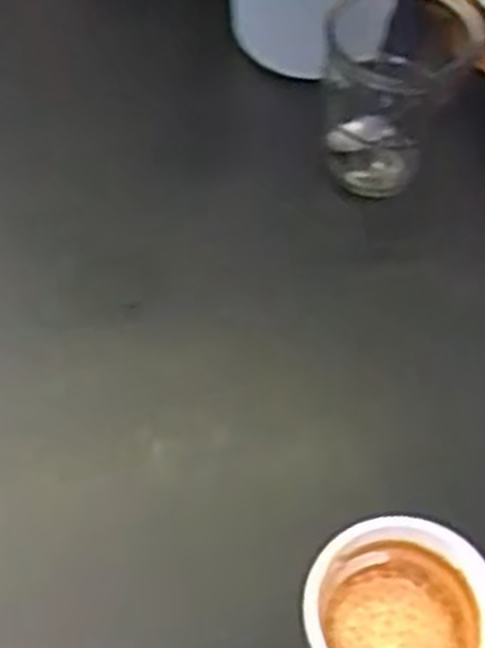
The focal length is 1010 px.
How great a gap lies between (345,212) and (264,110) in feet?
0.336

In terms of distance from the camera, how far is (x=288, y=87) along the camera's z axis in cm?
69.1

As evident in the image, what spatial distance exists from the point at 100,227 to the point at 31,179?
0.060 m

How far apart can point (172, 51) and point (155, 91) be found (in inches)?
1.32

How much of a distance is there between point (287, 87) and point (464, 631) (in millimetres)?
392

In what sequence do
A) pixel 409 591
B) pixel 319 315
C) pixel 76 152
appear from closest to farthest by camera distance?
pixel 409 591, pixel 319 315, pixel 76 152

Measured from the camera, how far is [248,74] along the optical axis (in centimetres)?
69.9

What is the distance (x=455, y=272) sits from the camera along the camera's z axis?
0.613 meters

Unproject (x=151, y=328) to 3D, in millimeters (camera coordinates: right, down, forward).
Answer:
(-53, 3, 588)

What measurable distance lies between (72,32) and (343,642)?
0.484m

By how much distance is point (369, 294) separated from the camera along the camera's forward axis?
0.612m

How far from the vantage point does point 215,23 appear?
707mm

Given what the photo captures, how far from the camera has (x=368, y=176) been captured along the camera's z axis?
2.109 feet

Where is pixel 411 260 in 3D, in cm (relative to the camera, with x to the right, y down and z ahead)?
(10.3, -3.9, 61.8)

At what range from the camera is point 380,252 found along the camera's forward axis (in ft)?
2.049

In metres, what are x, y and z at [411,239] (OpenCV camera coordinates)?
(0.104, -0.052, 0.624)

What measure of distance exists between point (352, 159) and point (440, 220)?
69mm

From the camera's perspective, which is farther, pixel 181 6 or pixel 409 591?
pixel 181 6

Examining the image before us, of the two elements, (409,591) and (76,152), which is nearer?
(409,591)

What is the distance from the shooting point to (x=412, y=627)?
1.471 ft

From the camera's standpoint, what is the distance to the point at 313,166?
65.5 cm

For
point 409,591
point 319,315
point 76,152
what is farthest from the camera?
point 76,152
